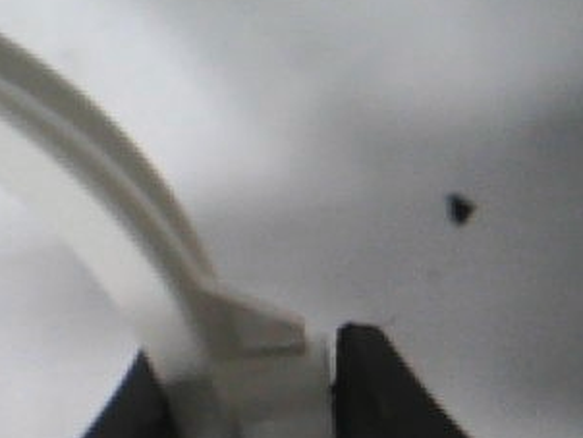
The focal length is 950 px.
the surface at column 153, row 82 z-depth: 156 mm
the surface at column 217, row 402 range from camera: 97 mm
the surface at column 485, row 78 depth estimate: 154 mm
